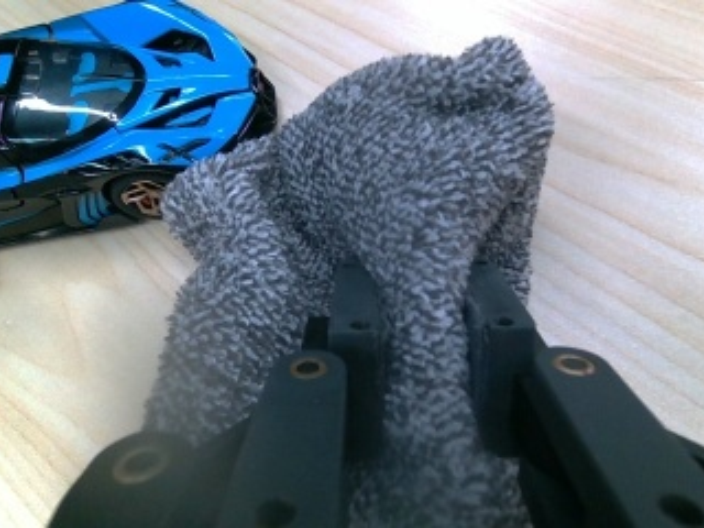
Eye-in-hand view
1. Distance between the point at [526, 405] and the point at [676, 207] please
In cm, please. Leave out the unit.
8.9
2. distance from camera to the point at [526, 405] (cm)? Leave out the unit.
6.5
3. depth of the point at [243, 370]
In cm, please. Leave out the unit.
8.0
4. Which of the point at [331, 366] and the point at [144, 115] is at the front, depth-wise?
point at [331, 366]
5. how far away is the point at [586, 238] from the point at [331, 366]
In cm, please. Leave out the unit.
8.7
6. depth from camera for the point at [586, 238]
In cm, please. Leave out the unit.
12.1
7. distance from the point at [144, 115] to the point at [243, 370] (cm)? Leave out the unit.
8.7
